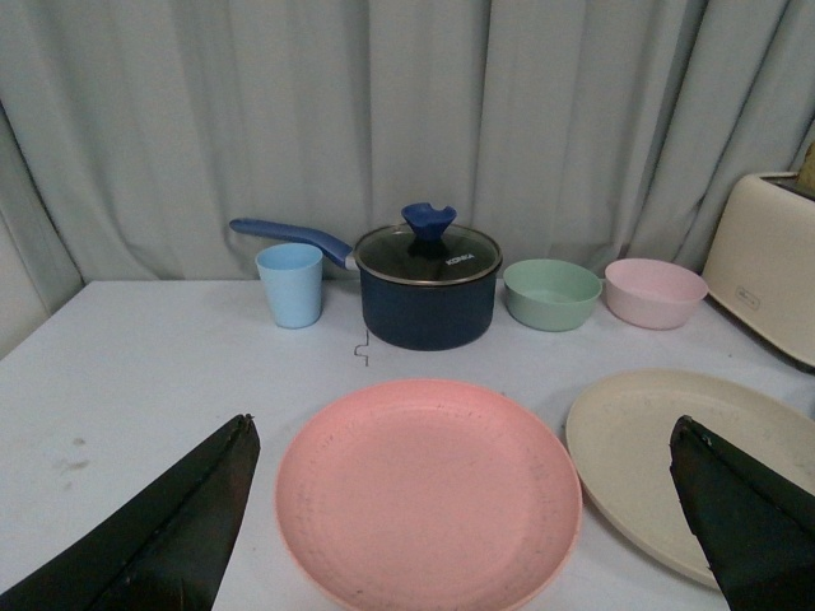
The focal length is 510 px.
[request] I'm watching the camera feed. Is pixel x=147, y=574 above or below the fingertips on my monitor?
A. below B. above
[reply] A
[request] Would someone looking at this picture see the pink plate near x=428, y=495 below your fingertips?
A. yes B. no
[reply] A
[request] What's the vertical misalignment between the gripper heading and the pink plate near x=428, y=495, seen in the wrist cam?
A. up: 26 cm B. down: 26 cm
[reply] B
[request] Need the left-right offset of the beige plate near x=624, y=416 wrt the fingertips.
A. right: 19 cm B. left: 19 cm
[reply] A
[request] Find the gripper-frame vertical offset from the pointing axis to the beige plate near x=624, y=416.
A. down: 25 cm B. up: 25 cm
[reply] A
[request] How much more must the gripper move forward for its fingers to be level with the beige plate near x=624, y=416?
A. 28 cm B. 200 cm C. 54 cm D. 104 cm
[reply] A
